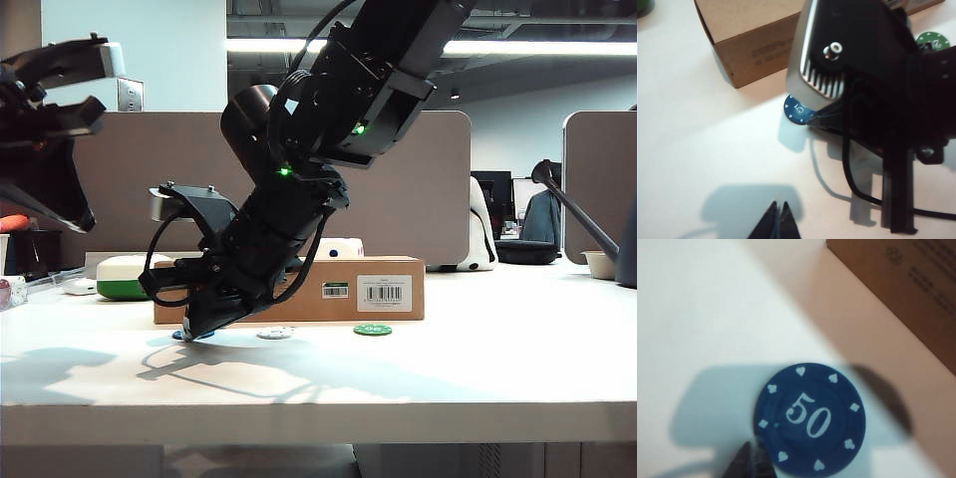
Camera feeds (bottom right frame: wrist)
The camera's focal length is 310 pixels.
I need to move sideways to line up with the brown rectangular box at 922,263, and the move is 5.2 centimeters right.
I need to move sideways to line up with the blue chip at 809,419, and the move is 1.8 centimeters right.
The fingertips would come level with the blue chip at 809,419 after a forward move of 1.2 centimeters.
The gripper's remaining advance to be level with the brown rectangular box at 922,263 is 3.1 centimeters.
